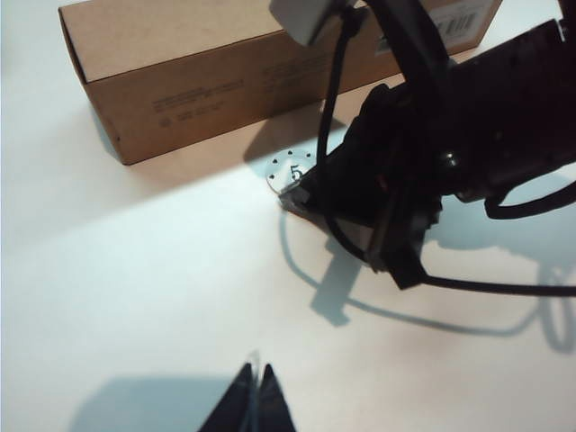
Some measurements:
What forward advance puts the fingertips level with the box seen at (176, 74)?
16.2 centimeters
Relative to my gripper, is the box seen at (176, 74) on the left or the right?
left
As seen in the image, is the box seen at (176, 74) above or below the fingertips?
above
